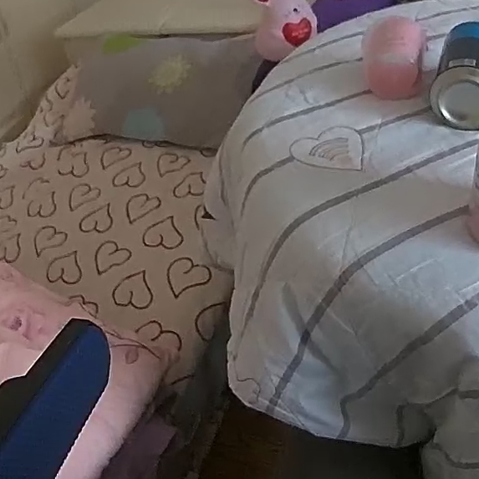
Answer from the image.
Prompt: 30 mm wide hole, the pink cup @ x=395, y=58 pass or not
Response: No.

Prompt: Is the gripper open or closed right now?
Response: Can't tell from this view

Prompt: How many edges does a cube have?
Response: A cube has twelve edges.

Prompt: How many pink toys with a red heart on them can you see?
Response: There is one pink toy with a red heart.

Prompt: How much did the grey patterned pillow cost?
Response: I can't tell the pillow's price from a photo.

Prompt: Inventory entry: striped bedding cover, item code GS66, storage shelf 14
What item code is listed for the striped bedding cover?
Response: GS66

